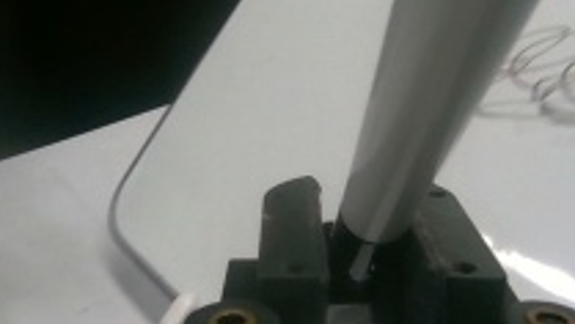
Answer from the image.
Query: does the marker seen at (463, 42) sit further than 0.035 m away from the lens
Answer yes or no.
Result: yes
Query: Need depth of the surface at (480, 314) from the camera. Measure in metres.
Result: Roughly 0.072 m from the viewpoint.
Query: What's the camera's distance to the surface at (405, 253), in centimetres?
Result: Approximately 8.7 cm.
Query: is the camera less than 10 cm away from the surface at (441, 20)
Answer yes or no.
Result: yes
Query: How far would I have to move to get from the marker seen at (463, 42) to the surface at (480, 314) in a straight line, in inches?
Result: About 1.4 in apart.
